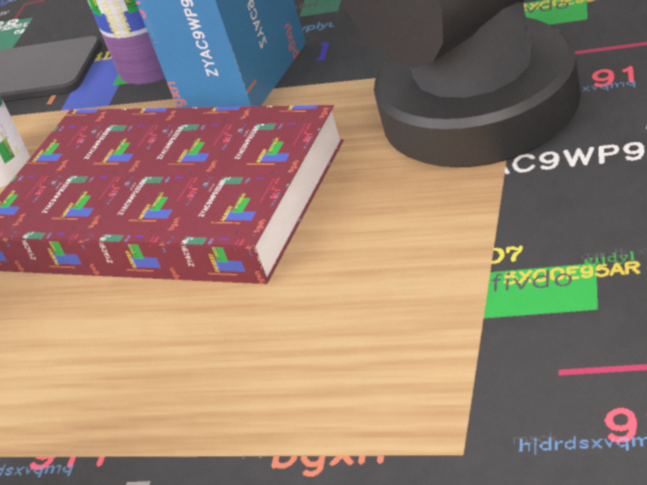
(1) What distance separates pixel (503, 198) from the book seen at (162, 193)? Roughly is fine.
Solution: 20cm
(2) Find the depth of the book seen at (162, 193). Roughly is fine.
Solution: 70cm
(3) What's the distance from my viewpoint to pixel (35, 477)? Roughly is fine.
Solution: 59cm
(4) So how far is pixel (35, 477) from the phone seen at (28, 70)? Roughly is fine.
Solution: 43cm
(5) For my depth test, please say which of the phone seen at (28, 70) and pixel (218, 96) is the farther object.
Solution: the phone seen at (28, 70)
(6) If you stretched a string from pixel (194, 141) straight to pixel (173, 198), how long would it be? Roughly is fine.
Solution: 6cm
(7) Looking at this photo, what's the depth of pixel (194, 141)? Roughly is fine.
Solution: 74cm
